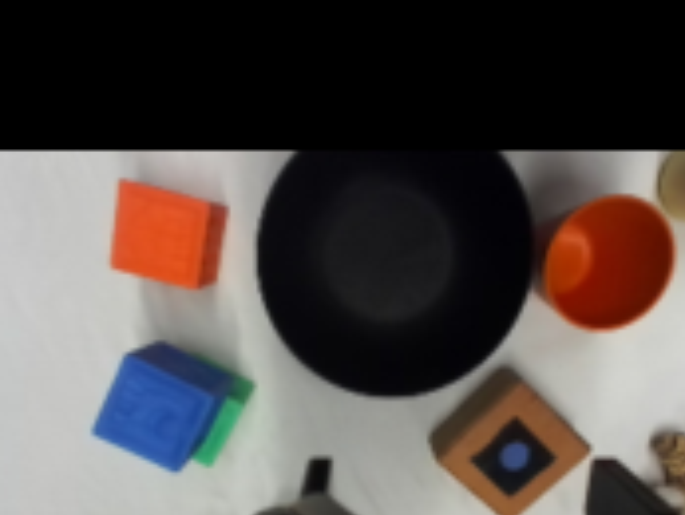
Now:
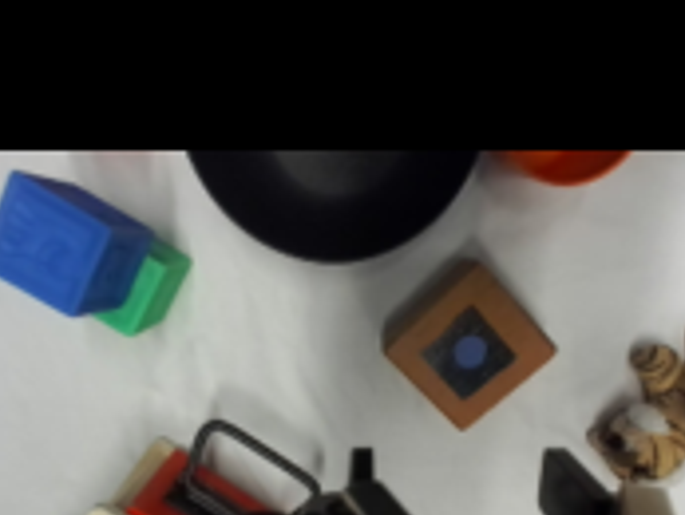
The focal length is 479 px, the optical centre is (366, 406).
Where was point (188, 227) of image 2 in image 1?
[251, 357]
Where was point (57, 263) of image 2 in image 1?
[163, 427]
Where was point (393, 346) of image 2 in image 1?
[446, 455]
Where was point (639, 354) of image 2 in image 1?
[660, 442]
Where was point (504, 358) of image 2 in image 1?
[545, 459]
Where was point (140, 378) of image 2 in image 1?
[206, 489]
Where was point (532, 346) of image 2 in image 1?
[569, 447]
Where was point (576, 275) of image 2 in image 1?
[600, 377]
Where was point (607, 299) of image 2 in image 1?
[629, 395]
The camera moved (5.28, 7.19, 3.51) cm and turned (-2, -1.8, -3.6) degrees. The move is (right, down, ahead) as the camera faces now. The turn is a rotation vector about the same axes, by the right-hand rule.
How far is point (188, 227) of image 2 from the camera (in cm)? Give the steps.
Same point in image 1: (251, 357)
Lens distortion: small
Without the rotation = (251, 357) rotated by (2, 1.8, 3.6) degrees = (270, 334)
Parallax in y = 334 - 227 = 107 px
Pixels from centre = 334 - 406 = -72 px
Depth = (focal length · move down - pixels from centre · move ahead) / parallax = (479 · 7.19 - (-72) · 3.51) / 107 = (3444.01 - (-252.72)) / 107 = 3696.73 / 107 = 34.5 cm
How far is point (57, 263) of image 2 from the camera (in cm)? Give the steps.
Same point in image 1: (163, 427)
Lens distortion: small
Without the rotation = (163, 427) rotated by (2, 1.8, 3.6) degrees = (180, 398)
Parallax in y = 398 - 263 = 135 px
Pixels from centre = 398 - 406 = -8 px
Depth = (focal length · move down - pixels from centre · move ahead) / parallax = (479 · 7.19 - (-8) · 3.51) / 135 = (3444.01 - (-28.08)) / 135 = 3472.09 / 135 = 25.7 cm
